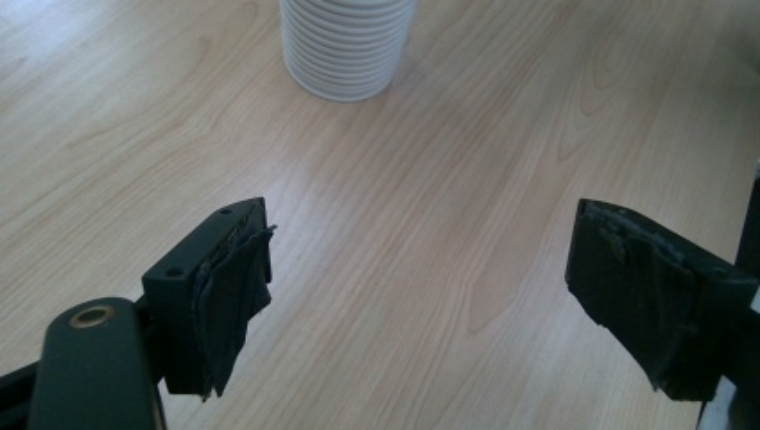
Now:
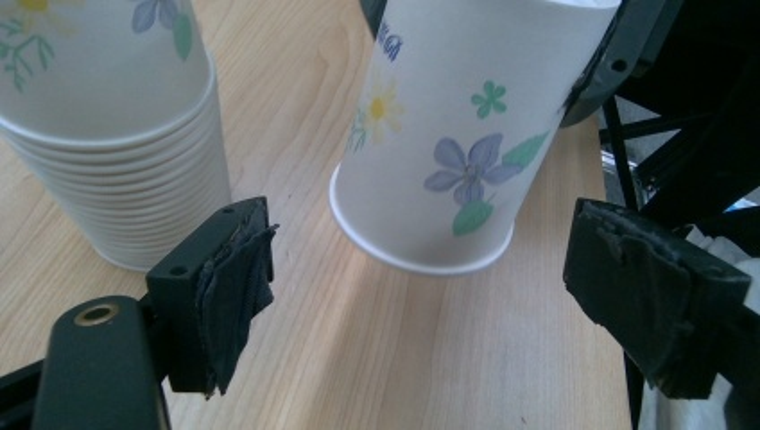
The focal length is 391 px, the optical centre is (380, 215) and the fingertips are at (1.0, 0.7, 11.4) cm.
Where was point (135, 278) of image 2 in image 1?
[315, 101]
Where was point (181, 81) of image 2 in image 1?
out of view
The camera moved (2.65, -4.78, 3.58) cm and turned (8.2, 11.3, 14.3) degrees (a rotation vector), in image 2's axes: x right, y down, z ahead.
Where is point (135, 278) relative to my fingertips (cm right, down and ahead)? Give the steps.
In image 1: (315, 101)
Lens distortion: small
With the camera's turn undone = (315, 101) rotated by (-8.2, -11.3, -14.3) degrees = (215, 184)
Disparity in y = 184 - 278 = -94 px
Pixels from centre = 184 - 215 = -31 px
Depth = (focal length * move down - pixels from centre * move ahead) / disparity = (391 * (-4.78) - (-31) * 3.58) / (-94) = (-1868.98 - (-110.98)) / (-94) = -1758 / (-94) = 18.7 cm
Right of the camera = (x - centre x) * depth / focal length = (135 - 380) * 18.7 / 391 = -11.7 cm
Down from the camera = (y - centre y) * depth / focal length = (278 - 215) * 18.7 / 391 = 3.0 cm
Offset = (right, down, depth) - fingertips = (-11.7, 3.0, 18.7) - (1.0, 0.7, 11.4) = (-12.7, 2.3, 7.3) cm
Would closing now pinch that exact spot? no
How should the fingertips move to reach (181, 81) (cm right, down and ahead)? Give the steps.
In image 1: out of view, so can't triangulate
Depth by eye ~ 12.7 cm
Right of the camera = (x - centre x) * depth / focal length = (181 - 380) * 12.7 / 391 = -6.5 cm
Down from the camera = (y - centre y) * depth / focal length = (81 - 215) * 12.7 / 391 = -4.4 cm
Offset = (right, down, depth) - fingertips = (-6.5, -4.4, 12.7) - (1.0, 0.7, 11.4) = (-7.5, -5.1, 1.3) cm
Would closing now pinch that exact spot? no
